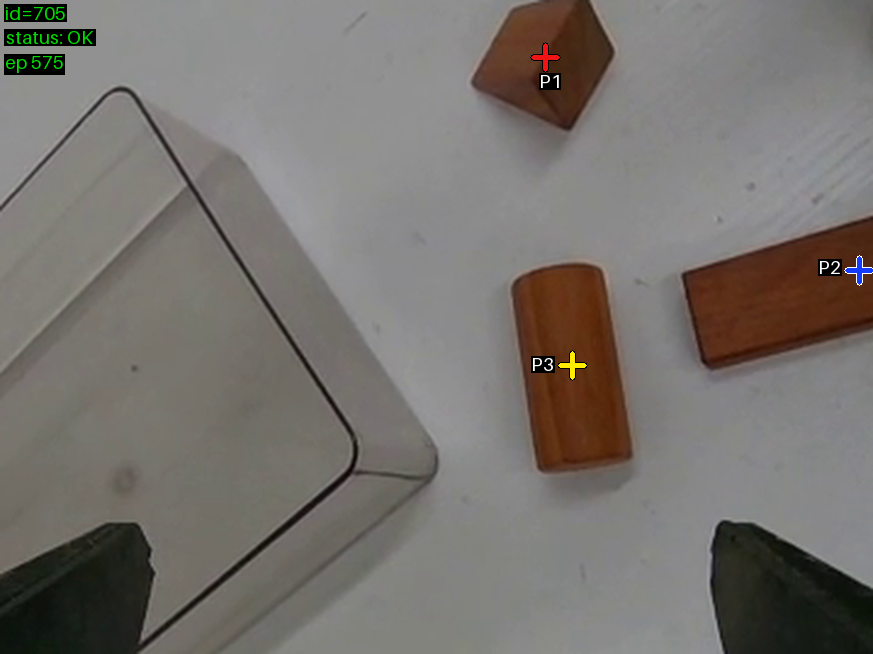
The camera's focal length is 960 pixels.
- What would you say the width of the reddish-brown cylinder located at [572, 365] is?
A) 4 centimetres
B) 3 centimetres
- B
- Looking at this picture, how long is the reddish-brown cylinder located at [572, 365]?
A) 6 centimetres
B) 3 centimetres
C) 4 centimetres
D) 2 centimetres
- A
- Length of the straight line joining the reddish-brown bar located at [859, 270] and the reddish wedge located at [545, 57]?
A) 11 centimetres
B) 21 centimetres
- A
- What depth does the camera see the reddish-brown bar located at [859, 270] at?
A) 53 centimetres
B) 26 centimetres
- B
